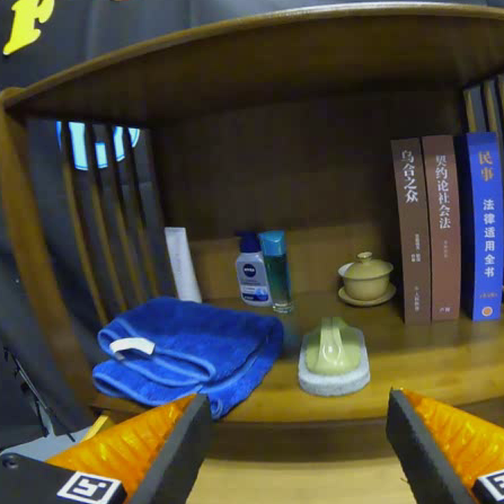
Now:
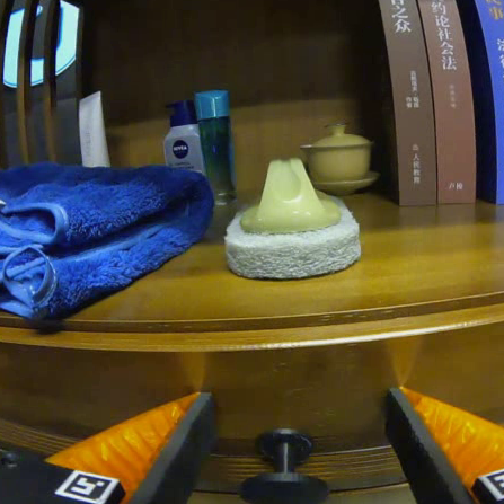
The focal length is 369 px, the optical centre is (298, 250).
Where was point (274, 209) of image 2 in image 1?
[324, 360]
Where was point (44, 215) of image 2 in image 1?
[197, 366]
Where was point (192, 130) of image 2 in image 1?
[258, 257]
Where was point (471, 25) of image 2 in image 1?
[465, 187]
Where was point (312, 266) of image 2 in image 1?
[344, 391]
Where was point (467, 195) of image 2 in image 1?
[453, 315]
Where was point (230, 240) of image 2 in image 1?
[301, 375]
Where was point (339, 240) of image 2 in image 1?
[358, 378]
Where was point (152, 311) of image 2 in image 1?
[267, 416]
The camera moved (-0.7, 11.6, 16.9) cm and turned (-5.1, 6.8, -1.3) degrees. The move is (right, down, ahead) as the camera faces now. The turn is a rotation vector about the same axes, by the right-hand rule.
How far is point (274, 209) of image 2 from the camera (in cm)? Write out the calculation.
Match in image 1: (324, 360)
Lens distortion: too large to triangulate
Estimated depth: about 18.7 cm
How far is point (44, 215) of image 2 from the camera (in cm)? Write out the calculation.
Match in image 1: (197, 366)
Lens distortion: too large to triangulate
Estimated depth: about 16.3 cm
